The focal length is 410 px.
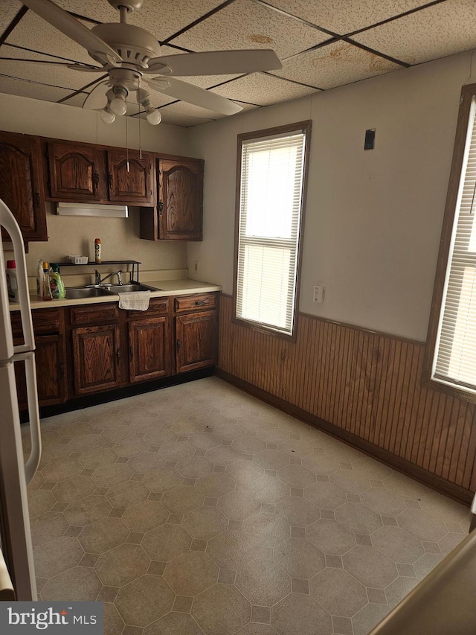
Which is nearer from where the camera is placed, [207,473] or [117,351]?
[207,473]

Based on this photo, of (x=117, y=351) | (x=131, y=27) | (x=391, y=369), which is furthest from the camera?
(x=117, y=351)

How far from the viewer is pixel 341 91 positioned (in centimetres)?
287

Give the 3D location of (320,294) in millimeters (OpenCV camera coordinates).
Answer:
(631, -177, 3176)

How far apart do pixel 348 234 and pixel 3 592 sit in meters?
2.73

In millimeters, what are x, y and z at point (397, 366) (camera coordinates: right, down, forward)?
(1048, 322, 2719)

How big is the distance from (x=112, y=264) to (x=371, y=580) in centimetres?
335

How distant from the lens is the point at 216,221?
4129 millimetres

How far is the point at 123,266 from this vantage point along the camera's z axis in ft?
13.8

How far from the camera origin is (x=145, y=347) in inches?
150

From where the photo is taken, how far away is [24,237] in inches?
128

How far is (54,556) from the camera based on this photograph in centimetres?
199

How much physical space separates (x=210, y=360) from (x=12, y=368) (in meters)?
3.03

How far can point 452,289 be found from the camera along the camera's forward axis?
2432 mm

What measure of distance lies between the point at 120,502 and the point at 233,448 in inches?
35.2

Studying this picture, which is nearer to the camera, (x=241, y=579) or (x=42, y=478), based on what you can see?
(x=241, y=579)

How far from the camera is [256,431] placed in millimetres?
3248

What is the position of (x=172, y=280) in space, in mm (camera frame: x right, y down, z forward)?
(-726, -410, 4562)

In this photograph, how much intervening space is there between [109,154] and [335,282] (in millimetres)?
2219

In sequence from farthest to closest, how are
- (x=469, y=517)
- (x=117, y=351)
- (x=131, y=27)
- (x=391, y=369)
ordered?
(x=117, y=351) → (x=391, y=369) → (x=469, y=517) → (x=131, y=27)

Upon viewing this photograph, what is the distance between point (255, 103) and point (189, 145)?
1.26 meters

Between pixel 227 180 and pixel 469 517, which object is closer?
pixel 469 517

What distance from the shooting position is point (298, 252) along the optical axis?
130 inches
